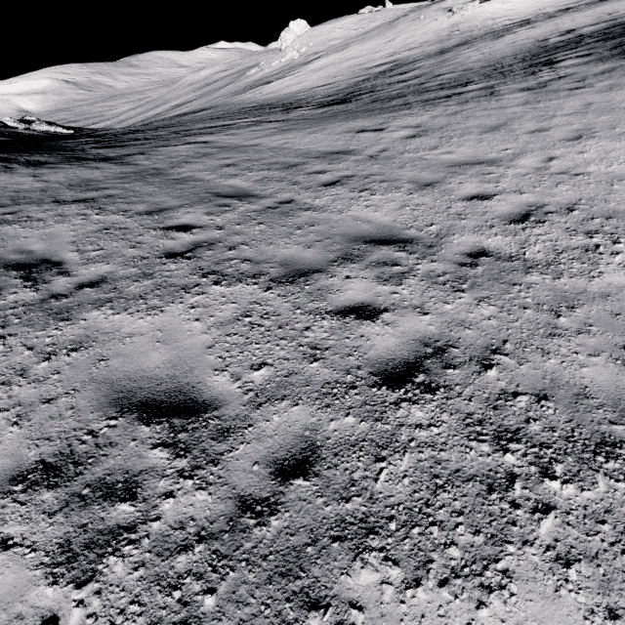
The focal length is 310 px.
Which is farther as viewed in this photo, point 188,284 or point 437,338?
point 188,284

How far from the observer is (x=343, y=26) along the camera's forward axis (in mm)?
43594

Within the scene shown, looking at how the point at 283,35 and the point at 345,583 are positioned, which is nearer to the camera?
the point at 345,583

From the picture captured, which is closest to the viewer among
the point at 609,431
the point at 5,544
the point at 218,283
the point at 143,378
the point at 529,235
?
the point at 5,544

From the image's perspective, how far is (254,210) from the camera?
21.9ft

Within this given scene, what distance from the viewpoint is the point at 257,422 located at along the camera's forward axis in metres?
2.84

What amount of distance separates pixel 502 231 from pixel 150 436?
18.7 feet

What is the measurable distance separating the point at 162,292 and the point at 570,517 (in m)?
4.77

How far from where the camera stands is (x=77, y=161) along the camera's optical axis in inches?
454

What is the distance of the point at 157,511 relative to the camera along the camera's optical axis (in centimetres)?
233

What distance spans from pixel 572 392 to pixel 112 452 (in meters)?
4.14

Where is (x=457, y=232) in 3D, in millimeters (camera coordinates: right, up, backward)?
(2471, 1356, -5324)

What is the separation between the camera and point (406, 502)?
2271 mm

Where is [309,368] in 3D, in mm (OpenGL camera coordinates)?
(-36, -591, -3287)

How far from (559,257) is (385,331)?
305 centimetres

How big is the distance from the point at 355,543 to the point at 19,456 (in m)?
2.87

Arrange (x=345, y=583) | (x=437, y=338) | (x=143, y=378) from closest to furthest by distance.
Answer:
(x=345, y=583) < (x=143, y=378) < (x=437, y=338)

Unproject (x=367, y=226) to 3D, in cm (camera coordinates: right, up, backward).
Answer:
(102, 161, -580)

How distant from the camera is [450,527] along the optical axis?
7.01 ft

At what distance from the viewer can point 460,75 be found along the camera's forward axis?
16.5m

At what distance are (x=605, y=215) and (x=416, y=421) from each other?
5.17 m

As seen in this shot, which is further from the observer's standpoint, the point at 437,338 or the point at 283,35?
the point at 283,35

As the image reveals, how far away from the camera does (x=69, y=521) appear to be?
7.53ft
